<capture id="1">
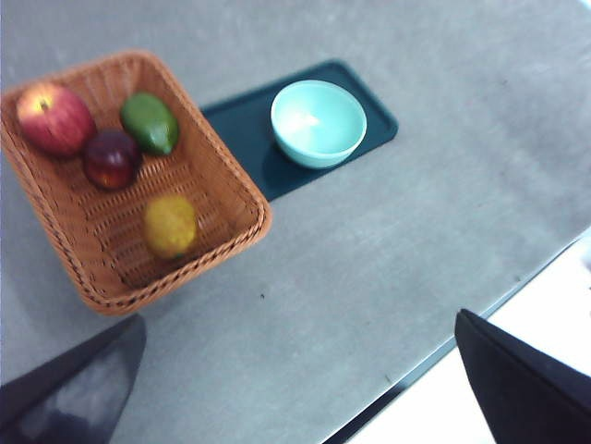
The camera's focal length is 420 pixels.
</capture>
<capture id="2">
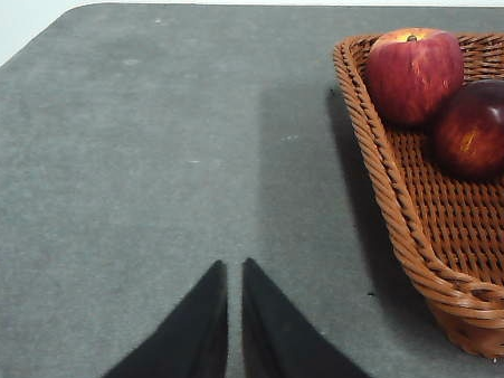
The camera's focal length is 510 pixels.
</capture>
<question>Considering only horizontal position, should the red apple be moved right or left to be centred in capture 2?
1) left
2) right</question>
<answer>1)</answer>
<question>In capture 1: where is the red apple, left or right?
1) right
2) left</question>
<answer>2)</answer>
